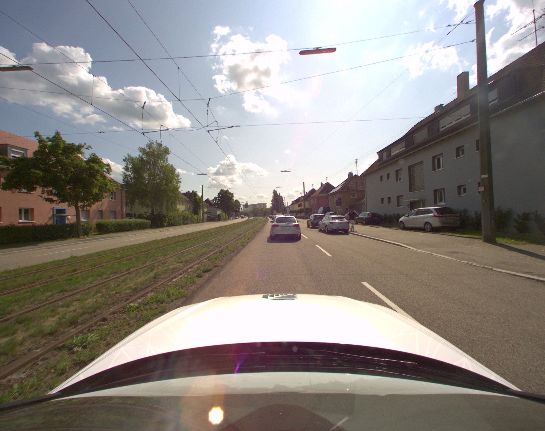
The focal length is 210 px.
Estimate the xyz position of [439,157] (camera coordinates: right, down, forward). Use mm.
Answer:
(13668, -4696, 16815)

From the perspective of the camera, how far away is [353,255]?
25.1 ft

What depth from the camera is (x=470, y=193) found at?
1404 centimetres

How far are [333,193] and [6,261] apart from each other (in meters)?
44.1

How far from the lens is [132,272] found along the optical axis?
230 inches

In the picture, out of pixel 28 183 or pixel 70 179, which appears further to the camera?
pixel 70 179

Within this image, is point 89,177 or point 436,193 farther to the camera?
point 89,177

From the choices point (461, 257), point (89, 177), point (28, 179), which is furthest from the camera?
point (89, 177)

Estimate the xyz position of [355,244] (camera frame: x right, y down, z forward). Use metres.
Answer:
(4.22, 1.42, 10.56)

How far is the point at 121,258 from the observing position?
7951 millimetres

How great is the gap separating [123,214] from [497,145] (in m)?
42.9

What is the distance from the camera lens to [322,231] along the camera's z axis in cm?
1898

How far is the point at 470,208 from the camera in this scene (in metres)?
14.0

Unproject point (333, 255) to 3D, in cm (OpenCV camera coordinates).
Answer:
(220, 144, 755)

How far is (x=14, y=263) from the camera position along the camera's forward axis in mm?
8830

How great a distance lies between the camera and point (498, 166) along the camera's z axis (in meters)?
12.2

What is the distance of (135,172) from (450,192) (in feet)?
139

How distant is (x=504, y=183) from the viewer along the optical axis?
11.9 metres

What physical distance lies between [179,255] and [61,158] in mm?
18408

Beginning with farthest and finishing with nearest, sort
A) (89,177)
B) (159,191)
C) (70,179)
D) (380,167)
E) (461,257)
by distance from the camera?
(159,191) → (380,167) → (89,177) → (70,179) → (461,257)

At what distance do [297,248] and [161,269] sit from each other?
18.3ft

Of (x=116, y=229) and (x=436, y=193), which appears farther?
(x=116, y=229)

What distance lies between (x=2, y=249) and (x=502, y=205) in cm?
3158
